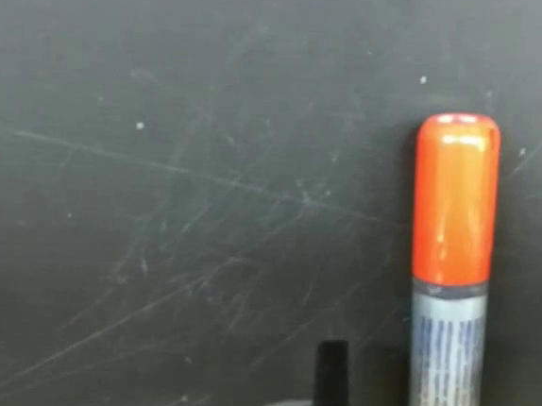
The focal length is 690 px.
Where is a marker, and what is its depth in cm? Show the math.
Location: (448, 320)
Edges: (410, 319), (486, 323)
Apparent size = sqrt((486 - 410)^2 + (323 - 319)^2) = 76 px
True size: about 1.8 cm
Depth = focal length * true size / apparent size = 690 * 1.8 / 76 = 16.3 cm
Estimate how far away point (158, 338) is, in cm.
18.1
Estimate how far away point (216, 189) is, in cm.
16.6
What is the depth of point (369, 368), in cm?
18.6
